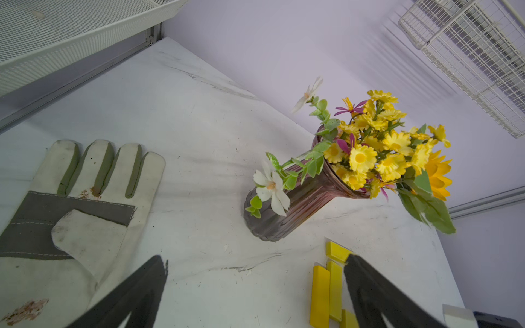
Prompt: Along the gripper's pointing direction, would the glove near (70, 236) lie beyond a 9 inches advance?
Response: No.

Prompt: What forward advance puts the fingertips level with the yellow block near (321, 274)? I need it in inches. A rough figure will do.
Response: 7 inches or so.

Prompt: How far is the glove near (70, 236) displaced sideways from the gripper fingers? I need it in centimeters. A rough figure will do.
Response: Approximately 23 centimeters left.

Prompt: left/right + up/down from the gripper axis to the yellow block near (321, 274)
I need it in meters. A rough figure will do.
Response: Move 0.13 meters right and 0.26 meters down.

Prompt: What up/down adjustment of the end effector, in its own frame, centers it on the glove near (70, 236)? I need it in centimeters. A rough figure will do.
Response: Move the gripper 9 centimeters down.

